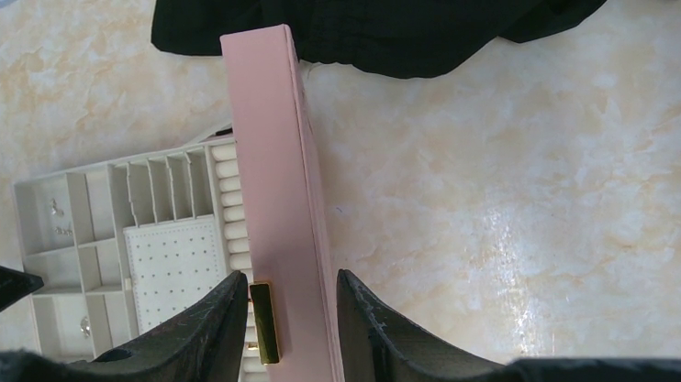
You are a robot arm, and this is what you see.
* **fingertip proximity the lid at (271, 137) or the black cloth at (372, 27):** The lid
